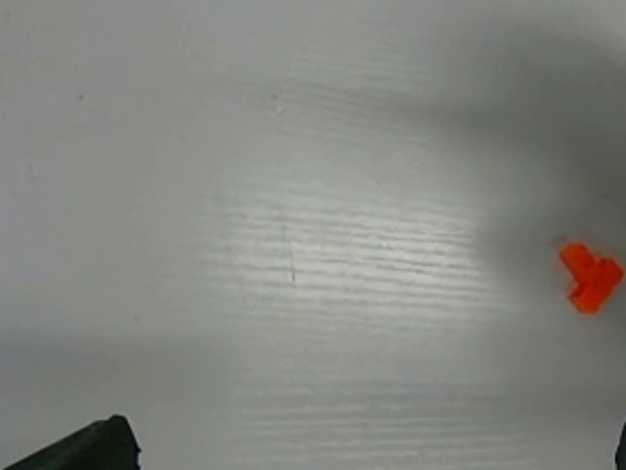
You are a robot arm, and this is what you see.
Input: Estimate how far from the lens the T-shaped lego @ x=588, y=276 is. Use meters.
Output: 0.344 m
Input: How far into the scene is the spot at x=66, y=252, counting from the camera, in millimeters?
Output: 296 mm
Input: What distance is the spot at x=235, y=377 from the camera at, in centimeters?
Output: 31.0 cm
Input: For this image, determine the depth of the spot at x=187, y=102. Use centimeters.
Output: 30.8 cm
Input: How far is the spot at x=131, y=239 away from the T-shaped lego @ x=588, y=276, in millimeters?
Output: 182 mm
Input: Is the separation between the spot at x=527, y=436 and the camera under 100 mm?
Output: no
